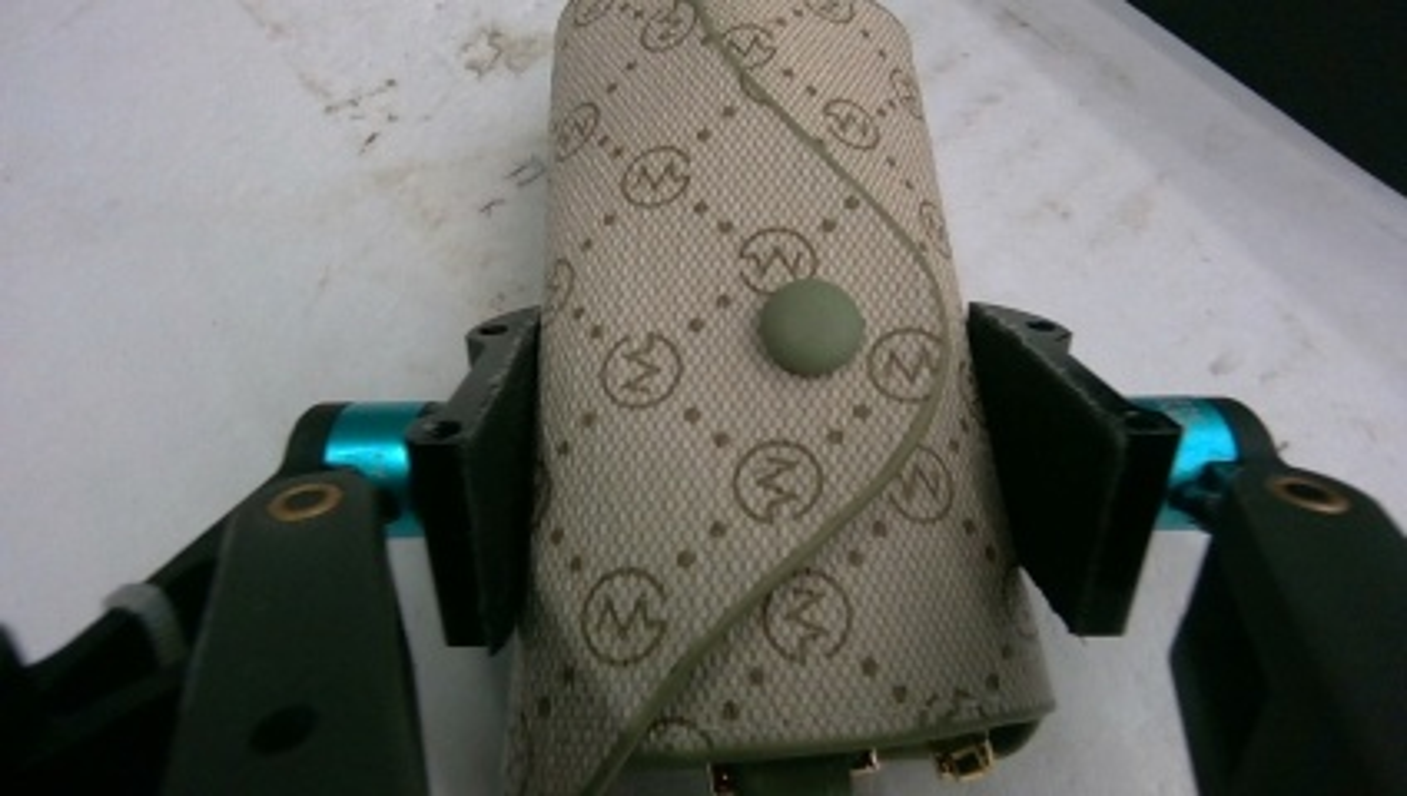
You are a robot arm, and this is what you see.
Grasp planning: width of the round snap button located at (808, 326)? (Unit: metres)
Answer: 0.01 metres or so.
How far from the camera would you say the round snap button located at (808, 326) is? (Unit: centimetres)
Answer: About 7 centimetres from the camera.
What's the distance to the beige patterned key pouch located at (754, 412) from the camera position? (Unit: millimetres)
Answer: Roughly 71 millimetres.
